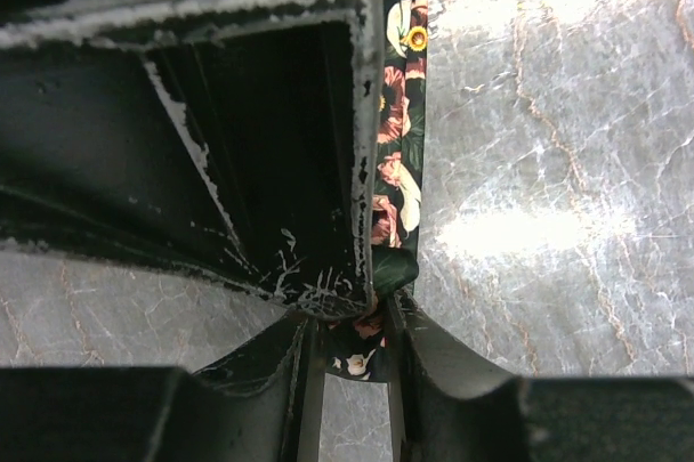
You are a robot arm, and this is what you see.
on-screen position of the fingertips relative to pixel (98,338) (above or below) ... above
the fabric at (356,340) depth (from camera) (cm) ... 15.3
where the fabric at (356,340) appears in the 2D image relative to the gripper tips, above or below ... below
